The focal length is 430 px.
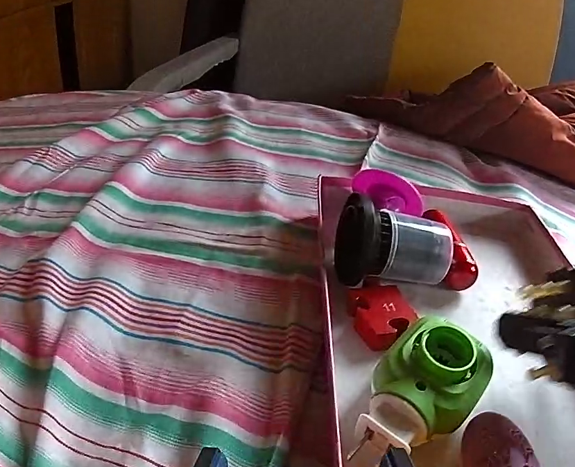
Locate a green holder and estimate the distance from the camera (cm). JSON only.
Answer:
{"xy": [434, 369], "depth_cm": 17.0}

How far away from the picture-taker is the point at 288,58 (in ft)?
3.314

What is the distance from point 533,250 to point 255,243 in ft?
0.730

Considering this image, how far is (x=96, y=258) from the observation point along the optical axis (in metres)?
0.288

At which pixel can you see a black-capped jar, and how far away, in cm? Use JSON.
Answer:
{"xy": [392, 247], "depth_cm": 24.2}

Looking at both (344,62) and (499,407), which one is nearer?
(499,407)

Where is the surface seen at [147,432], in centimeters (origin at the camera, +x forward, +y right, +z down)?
(18.0, -6.9, 9.1)

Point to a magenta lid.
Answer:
(381,192)

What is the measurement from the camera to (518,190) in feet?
1.334

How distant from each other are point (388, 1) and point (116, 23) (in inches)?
33.56

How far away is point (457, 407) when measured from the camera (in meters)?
0.164

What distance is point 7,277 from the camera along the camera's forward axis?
0.273 m

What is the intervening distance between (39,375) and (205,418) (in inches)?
3.99

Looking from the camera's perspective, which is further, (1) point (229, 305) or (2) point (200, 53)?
(2) point (200, 53)

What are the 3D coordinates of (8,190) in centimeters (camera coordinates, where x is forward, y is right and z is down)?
(37.2, -28.2, -6.2)

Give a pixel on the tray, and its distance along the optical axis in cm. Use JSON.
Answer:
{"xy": [333, 413], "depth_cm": 16.4}

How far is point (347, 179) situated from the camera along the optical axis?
1.066 feet

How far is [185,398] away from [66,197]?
25.7cm

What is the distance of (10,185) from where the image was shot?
378 mm

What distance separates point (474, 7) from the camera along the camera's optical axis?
83.9 centimetres

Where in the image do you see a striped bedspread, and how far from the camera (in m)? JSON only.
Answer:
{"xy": [90, 289], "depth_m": 0.252}

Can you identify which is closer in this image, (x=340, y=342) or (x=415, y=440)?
(x=415, y=440)
